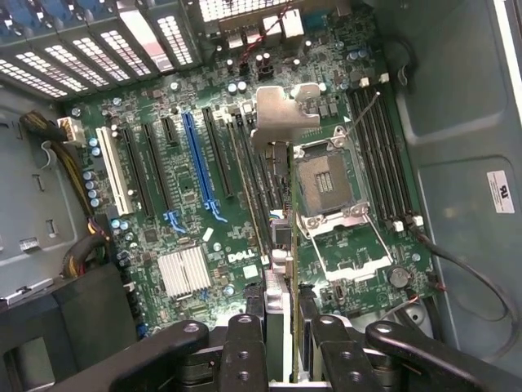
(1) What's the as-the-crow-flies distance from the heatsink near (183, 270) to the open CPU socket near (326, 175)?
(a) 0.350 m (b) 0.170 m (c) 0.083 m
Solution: b
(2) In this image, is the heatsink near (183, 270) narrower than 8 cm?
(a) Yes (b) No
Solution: a
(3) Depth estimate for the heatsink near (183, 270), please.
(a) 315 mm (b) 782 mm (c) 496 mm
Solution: a
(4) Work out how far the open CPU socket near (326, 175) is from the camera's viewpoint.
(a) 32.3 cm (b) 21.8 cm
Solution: a
